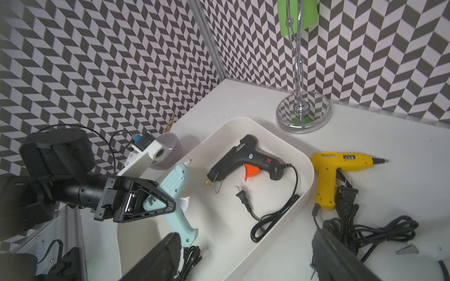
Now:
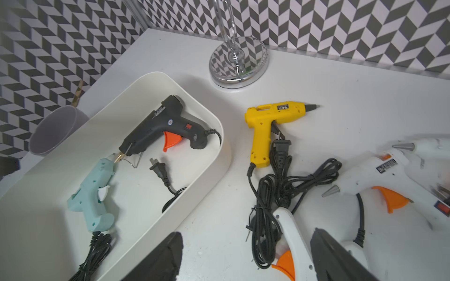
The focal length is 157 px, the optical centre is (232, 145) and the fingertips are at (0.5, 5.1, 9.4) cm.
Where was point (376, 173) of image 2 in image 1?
out of view
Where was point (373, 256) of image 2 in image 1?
out of view
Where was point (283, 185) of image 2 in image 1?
[351, 232]
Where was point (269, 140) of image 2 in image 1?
[335, 185]
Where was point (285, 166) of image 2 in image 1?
[352, 214]
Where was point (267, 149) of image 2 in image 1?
[333, 194]
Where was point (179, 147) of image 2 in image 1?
[257, 178]
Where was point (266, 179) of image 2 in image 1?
[331, 223]
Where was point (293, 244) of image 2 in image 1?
out of view
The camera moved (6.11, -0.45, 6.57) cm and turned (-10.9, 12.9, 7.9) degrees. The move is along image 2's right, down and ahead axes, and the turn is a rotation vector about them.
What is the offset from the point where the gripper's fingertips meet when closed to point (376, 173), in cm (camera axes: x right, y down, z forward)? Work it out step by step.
Same point in image 1: out of view, so can't triangulate
Depth by eye ~ 22.0 cm
Right of the camera ~ 20.0 cm
Down from the camera ~ 3.7 cm
Offset = (right, down, depth) - fingertips = (20.0, 3.7, 22.0) - (0.5, 5.1, 9.4) = (19.5, -1.4, 12.6) cm
Between the fingers? no
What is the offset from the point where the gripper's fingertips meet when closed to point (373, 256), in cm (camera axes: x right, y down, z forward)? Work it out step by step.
Same point in image 1: out of view, so can't triangulate
Depth by eye ~ 19.9 cm
Right of the camera ~ 17.9 cm
Down from the camera ~ 13.1 cm
Offset = (right, down, depth) - fingertips = (17.9, 13.1, 19.9) - (0.5, 5.1, 9.4) = (17.4, 8.0, 10.5) cm
Between the fingers? no
